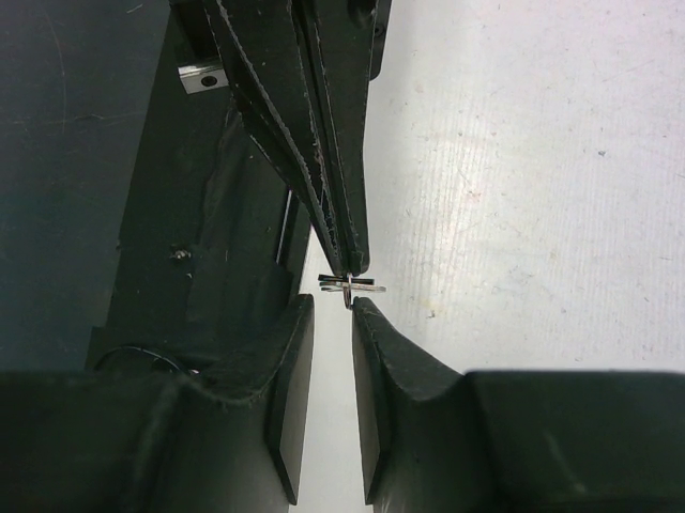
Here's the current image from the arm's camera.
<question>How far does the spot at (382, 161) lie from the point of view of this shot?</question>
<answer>Maybe 345 mm.</answer>
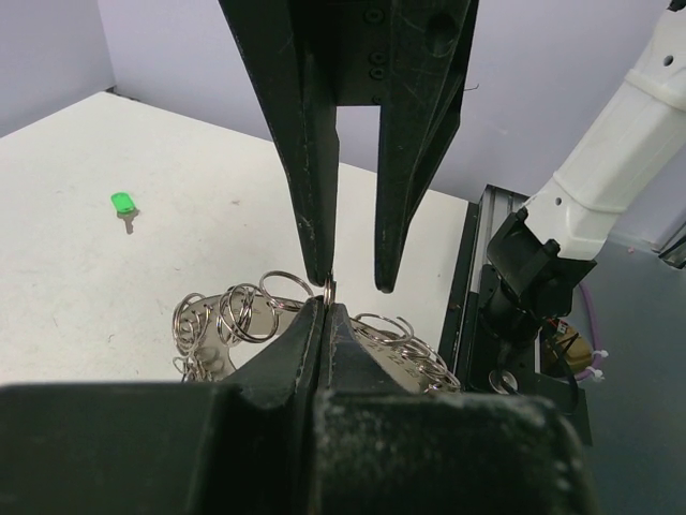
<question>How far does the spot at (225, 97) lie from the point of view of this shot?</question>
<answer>Maybe 758 mm.</answer>
